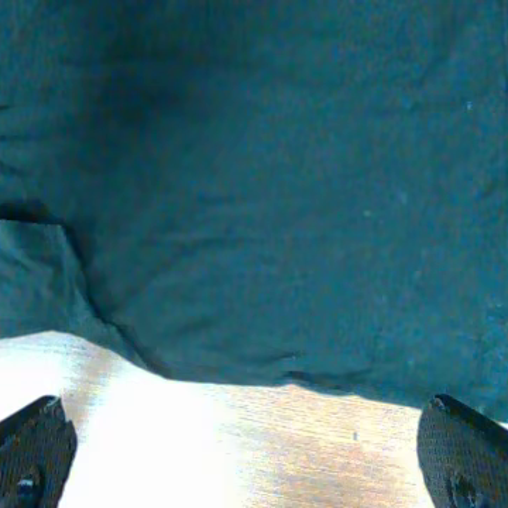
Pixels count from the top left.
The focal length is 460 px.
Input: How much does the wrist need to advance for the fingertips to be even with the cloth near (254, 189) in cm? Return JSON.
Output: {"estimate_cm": 26.4}
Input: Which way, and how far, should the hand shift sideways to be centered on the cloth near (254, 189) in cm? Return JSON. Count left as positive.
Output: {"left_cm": -0.7}
